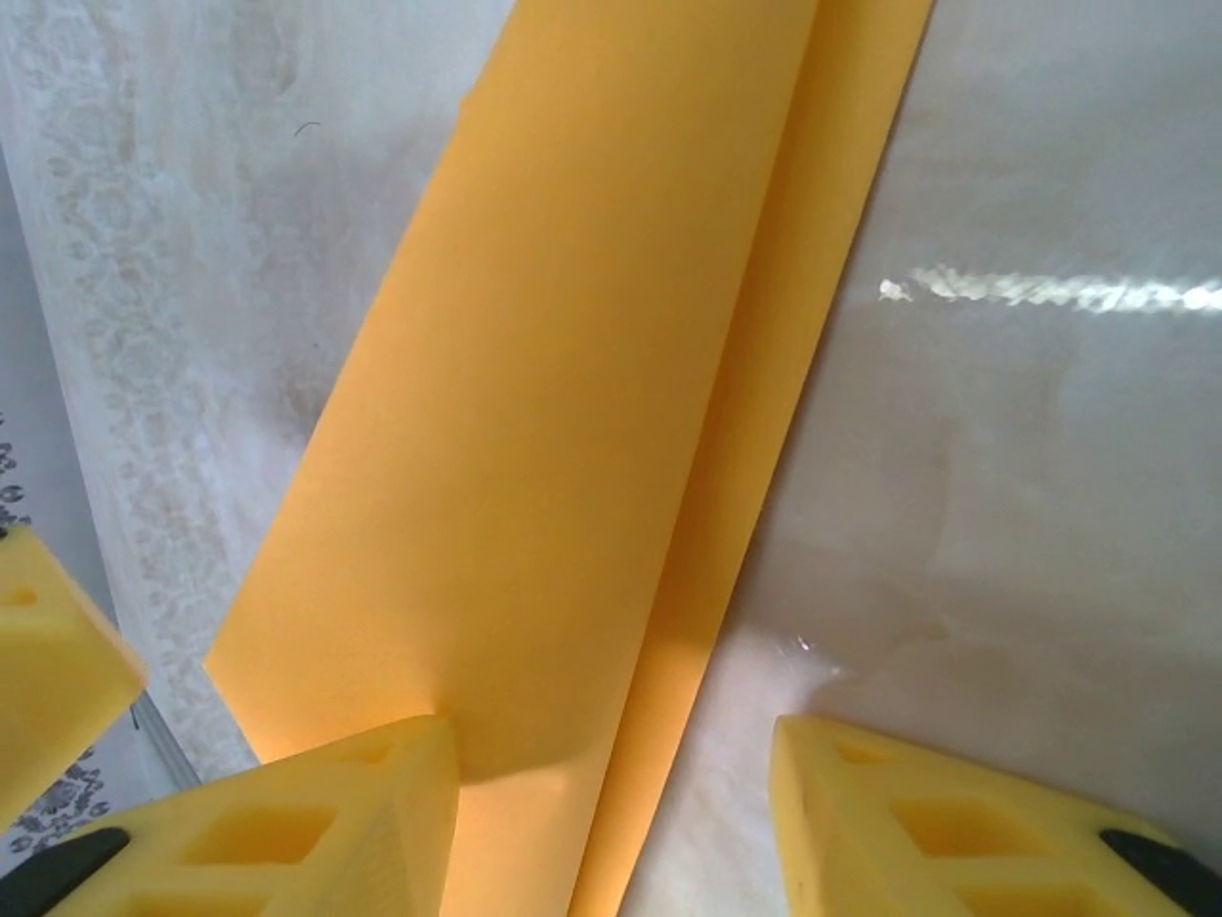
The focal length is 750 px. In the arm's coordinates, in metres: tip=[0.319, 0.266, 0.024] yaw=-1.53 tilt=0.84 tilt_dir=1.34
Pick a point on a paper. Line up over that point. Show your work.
Paper: at (575, 383)
Spot straight below the gripper: (693, 706)
Gap right in the image ≈ -0.010 m
Gap up in the image ≈ 0.044 m
Image right, in the arm's axes = (cos(yaw), sin(yaw)) = (cos(-1.53), sin(-1.53)) = (0.041, -0.999)
Image up, in the arm's axes = (-sin(yaw), cos(yaw)) = (0.999, 0.041)
Move = gap right · image right + gap up · image up = -0.010 · (0.041, -0.999) + 0.044 · (0.999, 0.041) = (0.044, 0.012) m
Target = tip + move = (0.319, 0.266) + (0.044, 0.012) = (0.363, 0.278) m
Length of the move = √(0.044² + 0.012²) = 0.046 m
Lined up already (within 0.02 m)? 0.046 ≥ 0.02, so no
